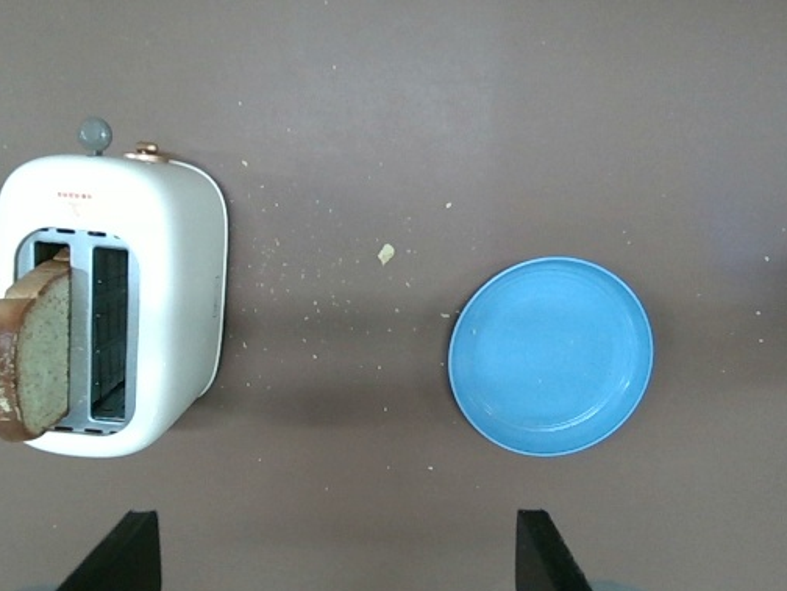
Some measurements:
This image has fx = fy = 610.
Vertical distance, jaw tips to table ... 17.0 inches
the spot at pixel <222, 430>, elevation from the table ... 0.0 inches
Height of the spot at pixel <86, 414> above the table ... 6.3 inches
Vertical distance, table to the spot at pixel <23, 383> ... 8.8 inches
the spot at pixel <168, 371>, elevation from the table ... 6.0 inches
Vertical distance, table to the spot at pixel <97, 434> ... 6.3 inches
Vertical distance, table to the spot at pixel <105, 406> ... 5.5 inches
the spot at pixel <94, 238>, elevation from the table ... 6.2 inches
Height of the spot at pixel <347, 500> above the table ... 0.0 inches
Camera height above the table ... 22.9 inches
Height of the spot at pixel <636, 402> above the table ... 1.0 inches
